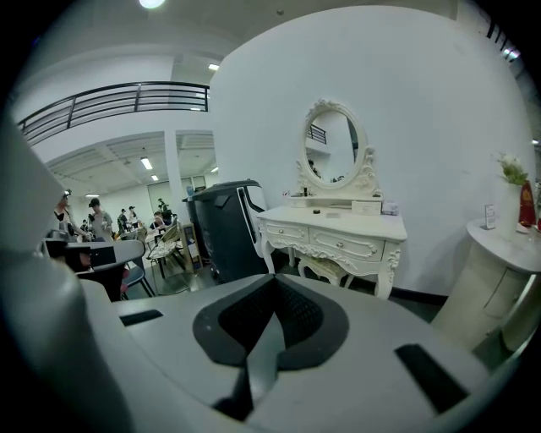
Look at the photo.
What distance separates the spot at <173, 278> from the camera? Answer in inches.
55.6 inches

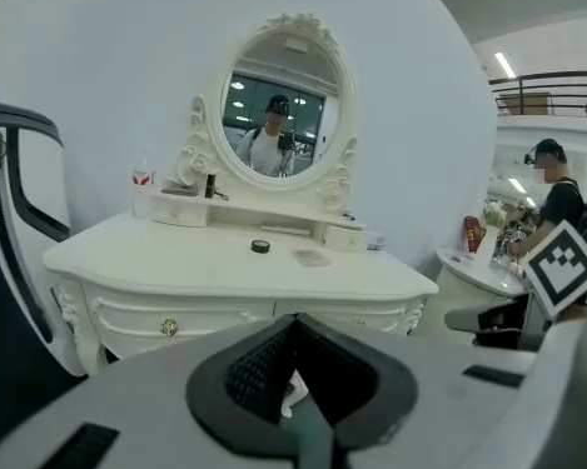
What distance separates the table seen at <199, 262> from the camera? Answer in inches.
14.6 inches

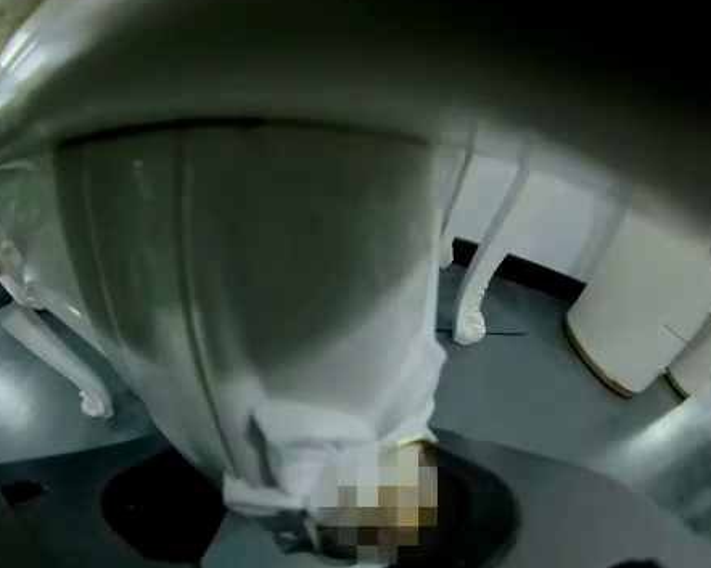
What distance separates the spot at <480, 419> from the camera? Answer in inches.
18.4 inches

